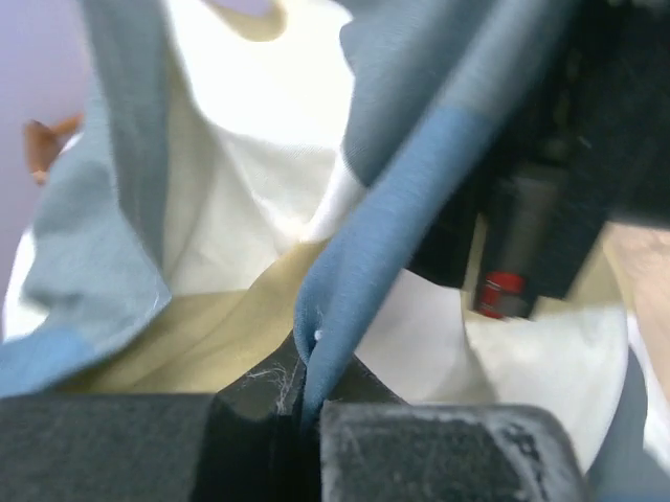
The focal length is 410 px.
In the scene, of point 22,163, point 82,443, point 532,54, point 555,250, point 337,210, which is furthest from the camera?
point 22,163

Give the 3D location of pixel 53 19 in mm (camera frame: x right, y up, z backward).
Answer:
(-268, 220, -377)

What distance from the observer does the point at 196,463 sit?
0.03 metres

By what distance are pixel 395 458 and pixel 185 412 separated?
1.7 cm

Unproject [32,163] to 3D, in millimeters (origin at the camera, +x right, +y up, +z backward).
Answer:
(-276, 82, -361)

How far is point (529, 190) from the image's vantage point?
0.09m

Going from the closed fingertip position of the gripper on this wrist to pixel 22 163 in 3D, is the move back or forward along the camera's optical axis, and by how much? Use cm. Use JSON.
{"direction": "forward", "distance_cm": 28.6}

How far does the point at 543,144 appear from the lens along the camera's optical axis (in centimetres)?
8.3

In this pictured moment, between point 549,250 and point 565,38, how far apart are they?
0.144 feet

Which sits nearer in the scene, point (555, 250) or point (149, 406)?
point (149, 406)

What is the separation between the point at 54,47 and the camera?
390 millimetres

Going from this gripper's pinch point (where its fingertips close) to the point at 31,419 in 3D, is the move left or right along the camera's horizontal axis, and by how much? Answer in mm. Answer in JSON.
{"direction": "left", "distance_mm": 16}

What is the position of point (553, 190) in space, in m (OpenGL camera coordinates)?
(0.043, 0.013, -0.082)

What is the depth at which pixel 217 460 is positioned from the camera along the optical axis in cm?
3.4

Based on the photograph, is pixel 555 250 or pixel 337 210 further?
pixel 337 210

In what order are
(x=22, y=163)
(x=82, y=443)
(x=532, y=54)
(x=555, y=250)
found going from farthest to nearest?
1. (x=22, y=163)
2. (x=555, y=250)
3. (x=532, y=54)
4. (x=82, y=443)

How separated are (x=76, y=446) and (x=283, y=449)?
26 mm

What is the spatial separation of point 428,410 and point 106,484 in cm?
2.5

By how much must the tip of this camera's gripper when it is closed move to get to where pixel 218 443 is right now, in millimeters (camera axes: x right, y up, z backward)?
(-2, 9, 114)

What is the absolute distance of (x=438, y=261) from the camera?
12.7 centimetres

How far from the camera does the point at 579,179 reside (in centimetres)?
7.9

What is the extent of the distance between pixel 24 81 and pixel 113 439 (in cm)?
49.9

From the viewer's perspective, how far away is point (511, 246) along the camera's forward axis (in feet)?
0.31

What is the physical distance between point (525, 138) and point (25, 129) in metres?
0.48

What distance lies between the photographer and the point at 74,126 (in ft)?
1.39

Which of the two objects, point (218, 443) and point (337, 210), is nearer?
point (218, 443)

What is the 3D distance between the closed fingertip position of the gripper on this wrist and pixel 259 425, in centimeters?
10.6
